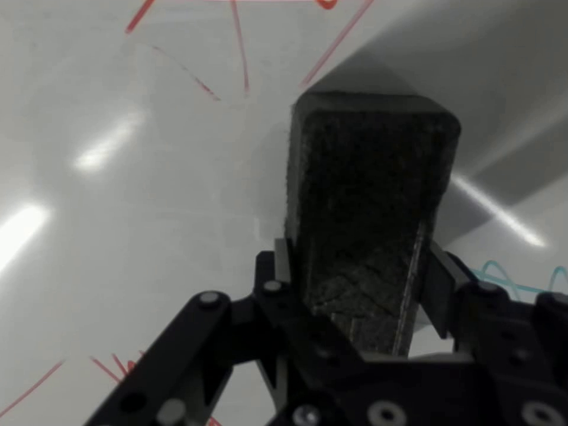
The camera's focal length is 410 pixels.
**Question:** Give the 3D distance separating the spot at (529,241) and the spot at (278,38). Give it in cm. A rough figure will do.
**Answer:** 13 centimetres

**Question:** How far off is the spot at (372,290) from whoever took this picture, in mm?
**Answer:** 143 millimetres

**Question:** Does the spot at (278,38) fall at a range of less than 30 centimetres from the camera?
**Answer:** yes

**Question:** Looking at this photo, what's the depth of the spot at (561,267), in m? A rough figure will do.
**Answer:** 0.17 metres

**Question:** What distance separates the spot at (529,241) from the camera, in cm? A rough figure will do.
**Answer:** 17 centimetres

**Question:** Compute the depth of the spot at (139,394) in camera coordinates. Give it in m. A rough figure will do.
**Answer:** 0.08 metres

